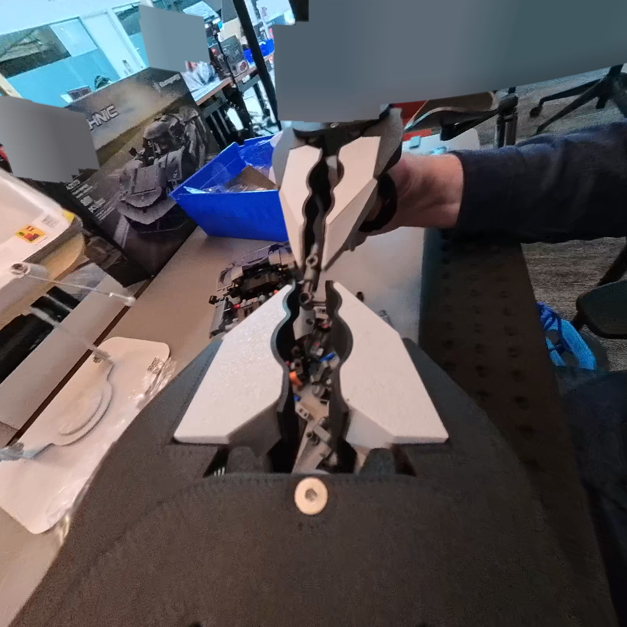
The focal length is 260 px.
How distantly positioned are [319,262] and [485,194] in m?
0.213

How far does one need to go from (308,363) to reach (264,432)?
0.212 m

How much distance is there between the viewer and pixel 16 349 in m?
0.989

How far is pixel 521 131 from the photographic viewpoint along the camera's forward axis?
1776 mm

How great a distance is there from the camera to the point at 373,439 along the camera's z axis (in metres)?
0.065

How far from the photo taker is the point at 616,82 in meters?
1.441

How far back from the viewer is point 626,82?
1.454 metres

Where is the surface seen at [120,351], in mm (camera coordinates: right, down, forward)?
(-300, 59, 409)

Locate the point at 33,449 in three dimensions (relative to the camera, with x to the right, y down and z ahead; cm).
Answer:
(-35.0, 17.0, 32.9)

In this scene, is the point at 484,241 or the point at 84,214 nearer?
the point at 484,241

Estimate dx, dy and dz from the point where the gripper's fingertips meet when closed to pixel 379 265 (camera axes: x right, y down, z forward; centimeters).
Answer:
(9.0, -5.0, 20.4)

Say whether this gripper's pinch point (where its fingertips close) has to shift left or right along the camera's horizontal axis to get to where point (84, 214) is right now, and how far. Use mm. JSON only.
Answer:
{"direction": "left", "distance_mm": 372}

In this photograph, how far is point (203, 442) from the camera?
0.062 metres

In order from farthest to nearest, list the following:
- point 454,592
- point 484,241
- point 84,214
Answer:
point 84,214 > point 484,241 > point 454,592

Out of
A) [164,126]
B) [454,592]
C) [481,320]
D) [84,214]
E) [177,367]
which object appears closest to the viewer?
[454,592]

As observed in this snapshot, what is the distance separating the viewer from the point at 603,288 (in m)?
0.336

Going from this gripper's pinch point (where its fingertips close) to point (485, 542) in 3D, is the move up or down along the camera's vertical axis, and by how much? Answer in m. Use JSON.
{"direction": "down", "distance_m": 0.053}

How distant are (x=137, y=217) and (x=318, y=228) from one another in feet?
1.582

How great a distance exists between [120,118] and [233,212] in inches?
10.47

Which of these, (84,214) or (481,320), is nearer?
(481,320)

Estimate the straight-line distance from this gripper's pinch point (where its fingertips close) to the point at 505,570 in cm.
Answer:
12.7

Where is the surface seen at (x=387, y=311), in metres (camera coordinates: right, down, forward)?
(0.086, -0.003, 0.306)

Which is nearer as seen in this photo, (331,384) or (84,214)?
(331,384)

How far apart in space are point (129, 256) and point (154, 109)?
29.6cm

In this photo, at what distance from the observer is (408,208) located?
0.261m

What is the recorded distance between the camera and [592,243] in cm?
109.3

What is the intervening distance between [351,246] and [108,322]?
49.5 cm
